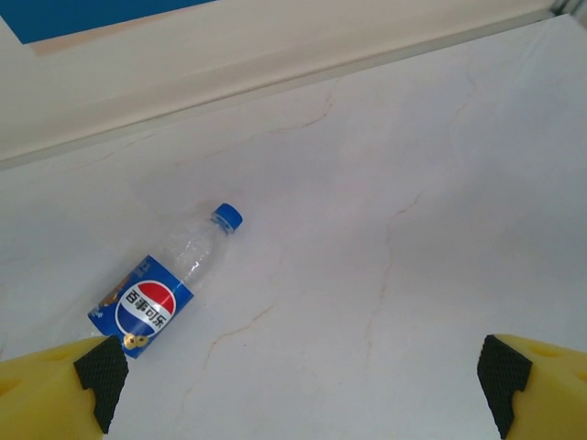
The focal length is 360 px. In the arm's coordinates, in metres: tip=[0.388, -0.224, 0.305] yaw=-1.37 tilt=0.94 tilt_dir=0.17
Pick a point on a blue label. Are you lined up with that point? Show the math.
Blue label: at (149, 297)
Spot straight below the gripper: (287, 395)
Error right in the picture ≈ -0.127 m
Error up in the picture ≈ 0.078 m
Picture right, in the arm's axes = (cos(yaw), sin(yaw)) = (cos(-1.37), sin(-1.37)) = (0.199, -0.980)
Picture up, in the arm's axes = (-sin(yaw), cos(yaw)) = (0.980, 0.199)
Move = error right × picture right + error up × picture up = -0.127 × (0.199, -0.980) + 0.078 × (0.980, 0.199) = (0.051, 0.140) m
Goal = tip + move = (0.388, -0.224) + (0.051, 0.140) = (0.439, -0.084) m
Length of the move = √(0.051² + 0.140²) = 0.149 m
Lined up (within 0.02 m)? 0.149 ≥ 0.02, so no
